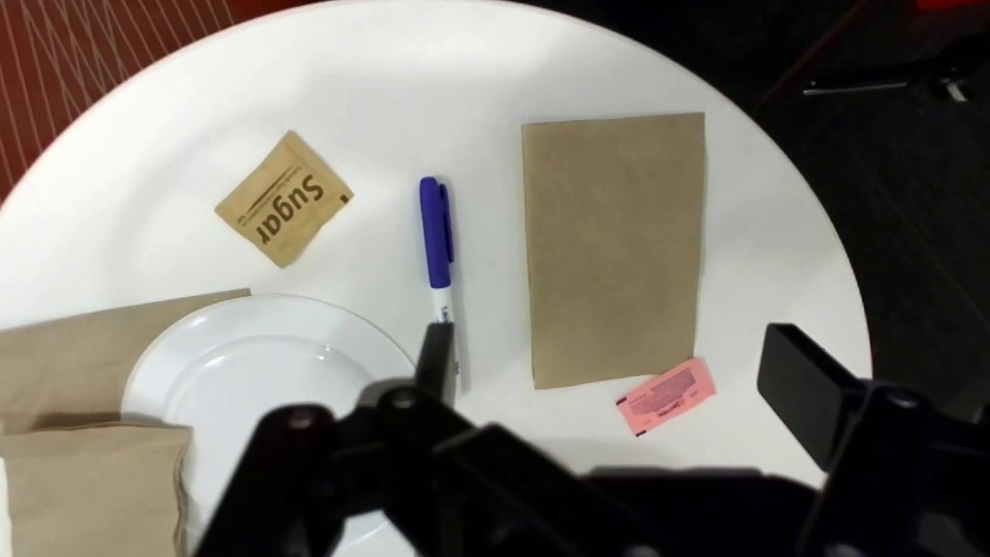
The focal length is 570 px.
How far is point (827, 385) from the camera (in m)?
0.13
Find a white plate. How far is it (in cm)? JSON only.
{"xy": [269, 350], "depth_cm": 34.2}
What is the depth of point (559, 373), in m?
0.36
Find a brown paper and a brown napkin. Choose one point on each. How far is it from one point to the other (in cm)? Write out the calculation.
Brown paper: pixel (613, 172), depth ≈ 32.9 cm
Brown napkin: pixel (90, 484), depth ≈ 35.0 cm
Difference in the image plane ≈ 36.9 cm
Depth difference = 35.0 - 32.9 = 2.1 cm
Distance = sqrt(difference in the image plane^2 + depth difference^2) = sqrt(36.9^2 + 2.1^2) = 37.0 cm
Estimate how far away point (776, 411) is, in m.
0.15
